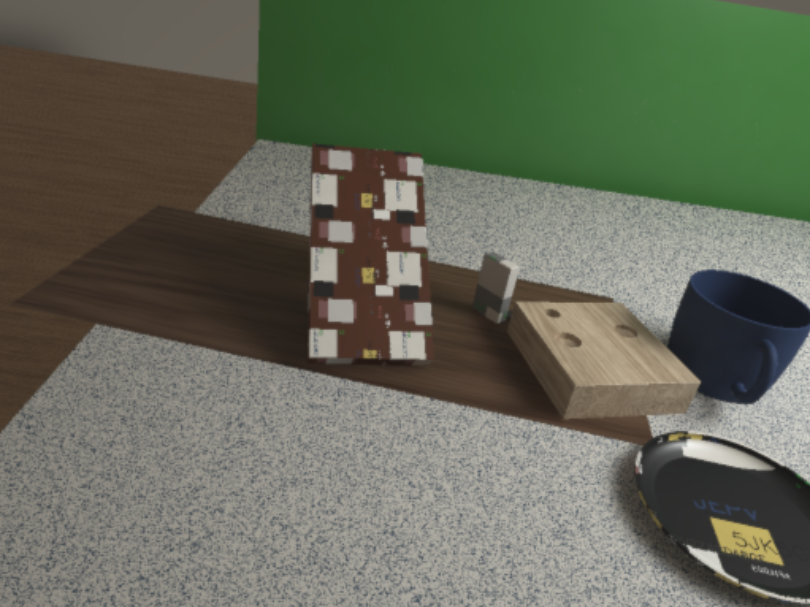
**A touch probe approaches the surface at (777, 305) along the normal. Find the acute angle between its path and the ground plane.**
around 1 deg

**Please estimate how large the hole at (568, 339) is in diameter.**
around 22 mm

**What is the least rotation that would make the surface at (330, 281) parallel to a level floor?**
around 38 deg

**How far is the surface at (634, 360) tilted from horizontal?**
around 0 deg

